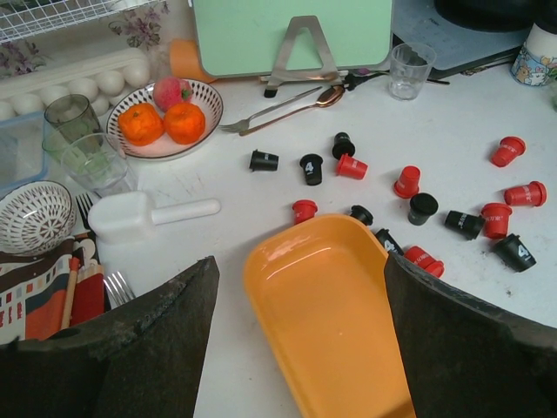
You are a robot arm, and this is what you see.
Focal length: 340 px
For the spot at (229, 389) versus the spot at (499, 317), the deeper object is the spot at (229, 389).
Looking through the camera, the spot at (126, 34) is about 24.8 in away.
The spot at (171, 176) has a depth from the camera of 22.2 in.
The spot at (368, 91) has a depth from the camera of 25.6 in.
The camera is separated from the spot at (100, 123) by 24.9 in.
